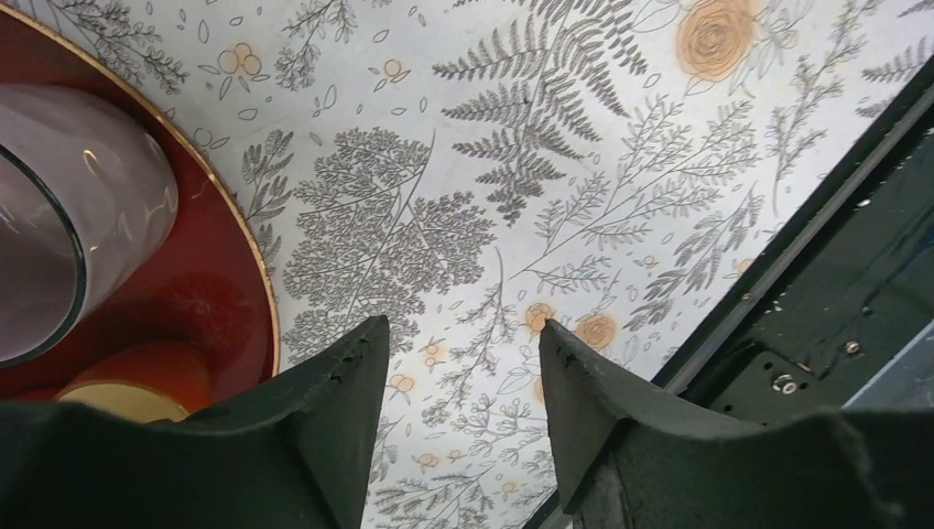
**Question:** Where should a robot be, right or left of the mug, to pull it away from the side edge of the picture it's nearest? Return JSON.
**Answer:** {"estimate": "right"}

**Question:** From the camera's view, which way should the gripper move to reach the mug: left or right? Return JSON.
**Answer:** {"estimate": "left"}

